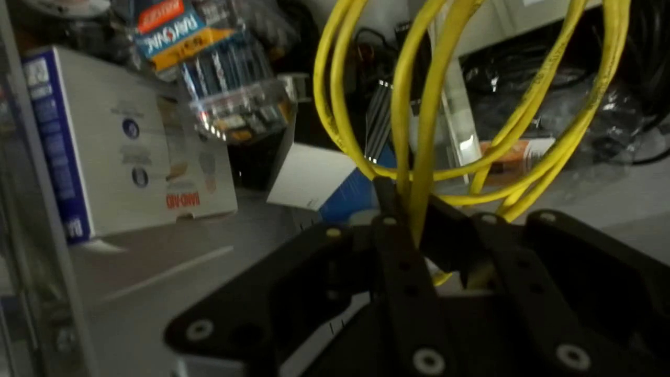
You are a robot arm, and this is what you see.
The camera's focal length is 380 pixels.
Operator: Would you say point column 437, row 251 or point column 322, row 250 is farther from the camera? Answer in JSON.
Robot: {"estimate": "point column 437, row 251"}
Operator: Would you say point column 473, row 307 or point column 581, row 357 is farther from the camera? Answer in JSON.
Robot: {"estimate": "point column 473, row 307"}
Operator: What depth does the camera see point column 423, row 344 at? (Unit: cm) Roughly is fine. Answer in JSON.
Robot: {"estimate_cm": 7}
